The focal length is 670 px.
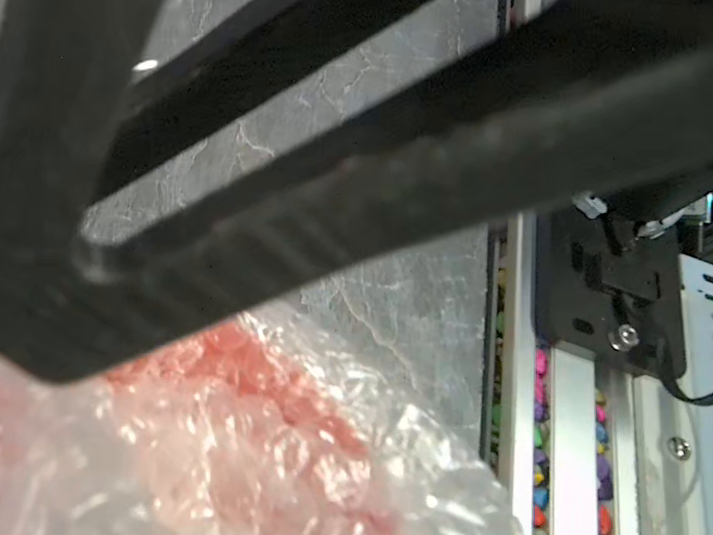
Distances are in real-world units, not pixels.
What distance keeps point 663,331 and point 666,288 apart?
0.88 inches

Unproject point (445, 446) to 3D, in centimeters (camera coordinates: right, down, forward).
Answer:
(1.3, 2.9, 13.1)

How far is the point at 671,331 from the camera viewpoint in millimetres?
390

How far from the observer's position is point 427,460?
0.418ft

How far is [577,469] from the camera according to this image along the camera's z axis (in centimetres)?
35.3

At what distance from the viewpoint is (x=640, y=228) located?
0.400 metres

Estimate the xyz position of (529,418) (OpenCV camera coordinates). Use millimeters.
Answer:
(70, 62, 352)

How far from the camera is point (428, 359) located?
1.114 feet

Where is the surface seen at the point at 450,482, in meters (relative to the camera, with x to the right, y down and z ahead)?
(0.013, 0.033, 0.127)

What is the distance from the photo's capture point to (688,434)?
1.250 feet

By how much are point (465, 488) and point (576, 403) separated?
24.9cm

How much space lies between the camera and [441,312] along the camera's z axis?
351mm

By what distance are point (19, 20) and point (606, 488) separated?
13.99 inches

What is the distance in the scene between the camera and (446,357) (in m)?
0.343

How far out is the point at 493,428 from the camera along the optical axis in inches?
13.48
